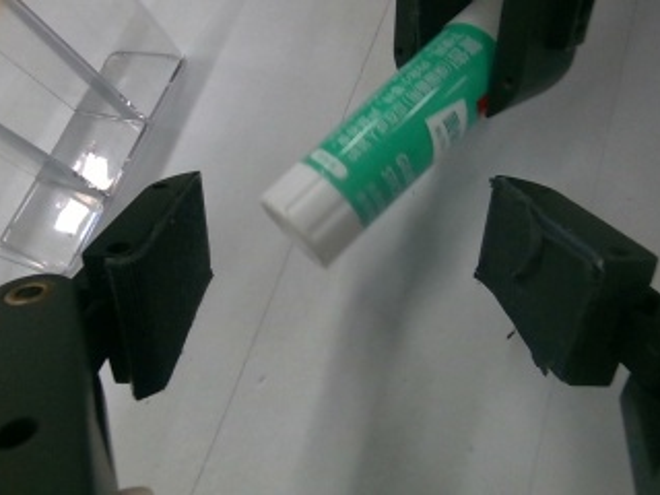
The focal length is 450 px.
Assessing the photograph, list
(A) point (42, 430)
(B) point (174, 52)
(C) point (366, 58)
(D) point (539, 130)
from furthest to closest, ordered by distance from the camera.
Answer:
(B) point (174, 52), (C) point (366, 58), (D) point (539, 130), (A) point (42, 430)

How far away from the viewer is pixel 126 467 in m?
0.16

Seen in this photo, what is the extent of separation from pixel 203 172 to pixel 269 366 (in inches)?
3.42

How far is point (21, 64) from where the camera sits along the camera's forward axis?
15.9 cm

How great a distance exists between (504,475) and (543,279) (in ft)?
0.22

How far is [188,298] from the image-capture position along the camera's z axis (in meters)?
0.10

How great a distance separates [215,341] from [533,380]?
0.10m

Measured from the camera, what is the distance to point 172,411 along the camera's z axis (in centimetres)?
16.0

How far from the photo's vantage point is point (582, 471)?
0.12 m

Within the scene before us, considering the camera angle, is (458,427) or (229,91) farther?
(229,91)

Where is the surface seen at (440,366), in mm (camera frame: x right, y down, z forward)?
(32, 34, 130)

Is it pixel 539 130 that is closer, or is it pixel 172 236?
pixel 172 236

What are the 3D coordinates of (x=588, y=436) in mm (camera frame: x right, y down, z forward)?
(67, 49, 118)

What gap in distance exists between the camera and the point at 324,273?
0.501ft

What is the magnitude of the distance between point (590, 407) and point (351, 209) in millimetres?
83

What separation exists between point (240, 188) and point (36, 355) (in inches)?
4.87

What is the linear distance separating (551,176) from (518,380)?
0.06 meters

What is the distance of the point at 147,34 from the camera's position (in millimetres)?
209

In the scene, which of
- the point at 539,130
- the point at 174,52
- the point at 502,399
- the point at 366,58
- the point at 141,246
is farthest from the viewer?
the point at 174,52

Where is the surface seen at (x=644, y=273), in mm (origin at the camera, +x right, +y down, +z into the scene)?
(51, 4, 74)

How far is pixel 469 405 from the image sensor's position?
0.12 m

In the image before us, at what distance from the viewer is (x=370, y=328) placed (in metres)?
0.14
